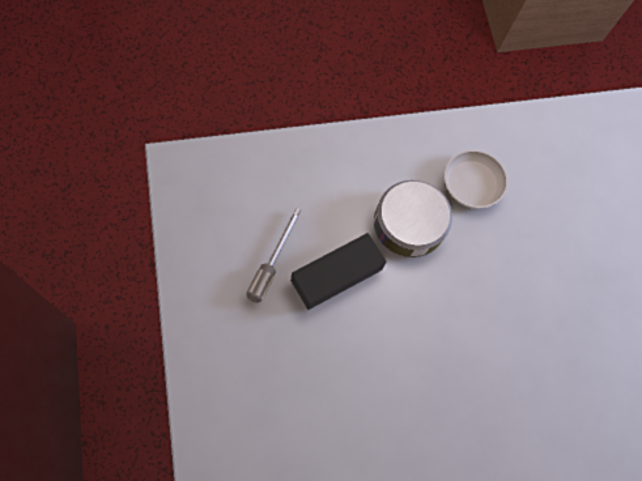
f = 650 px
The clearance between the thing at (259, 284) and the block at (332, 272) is 18 millimetres.
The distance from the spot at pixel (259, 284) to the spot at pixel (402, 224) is 173 millimetres.
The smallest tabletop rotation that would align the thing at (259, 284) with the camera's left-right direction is 66°.
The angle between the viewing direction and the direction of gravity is 21°.
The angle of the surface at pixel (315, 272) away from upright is 90°.
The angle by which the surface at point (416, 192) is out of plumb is 90°.
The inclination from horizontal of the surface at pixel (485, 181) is 0°.
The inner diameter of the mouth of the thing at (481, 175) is 71 millimetres.
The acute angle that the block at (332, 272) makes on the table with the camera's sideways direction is 30°.
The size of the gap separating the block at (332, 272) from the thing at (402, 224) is 15 millimetres.
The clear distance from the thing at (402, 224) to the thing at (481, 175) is 14 millimetres.
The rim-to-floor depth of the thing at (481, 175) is 13 millimetres.
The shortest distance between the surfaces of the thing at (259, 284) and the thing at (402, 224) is 85 millimetres.
